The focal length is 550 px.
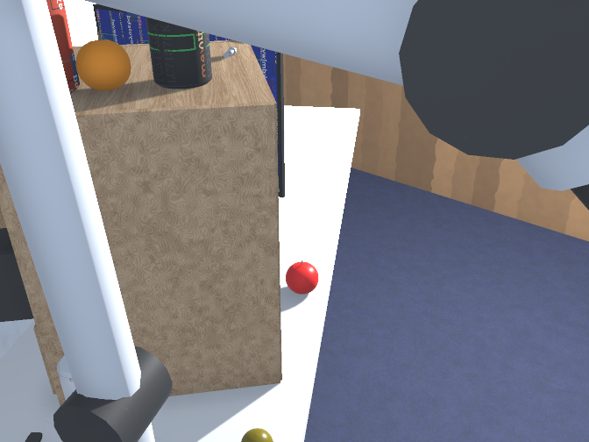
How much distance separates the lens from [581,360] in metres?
2.191

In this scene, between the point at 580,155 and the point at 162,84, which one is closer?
the point at 580,155

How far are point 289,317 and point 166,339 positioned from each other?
10.51 inches

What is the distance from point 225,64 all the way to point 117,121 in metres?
0.242

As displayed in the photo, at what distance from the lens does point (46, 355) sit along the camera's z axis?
72.9 centimetres

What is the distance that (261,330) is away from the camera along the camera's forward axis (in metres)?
0.768

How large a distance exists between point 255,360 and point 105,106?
0.408 meters

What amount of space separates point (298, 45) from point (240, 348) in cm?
57.8

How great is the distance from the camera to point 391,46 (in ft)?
0.808

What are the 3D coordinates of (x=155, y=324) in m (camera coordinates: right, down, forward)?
(-0.188, 0.140, 0.734)

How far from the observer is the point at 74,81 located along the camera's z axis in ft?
2.145

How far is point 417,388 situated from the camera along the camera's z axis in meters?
2.061

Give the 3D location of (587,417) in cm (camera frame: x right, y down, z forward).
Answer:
(103.8, 69.4, 194.7)

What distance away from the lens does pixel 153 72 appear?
67.7 centimetres

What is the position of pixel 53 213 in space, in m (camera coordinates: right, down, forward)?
(-0.193, -0.006, 0.435)

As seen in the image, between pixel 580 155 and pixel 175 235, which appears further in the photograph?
pixel 175 235

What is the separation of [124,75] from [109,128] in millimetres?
93

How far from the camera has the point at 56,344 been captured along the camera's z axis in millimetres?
723

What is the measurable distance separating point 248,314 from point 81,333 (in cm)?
29.2

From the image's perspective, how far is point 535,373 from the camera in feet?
6.995
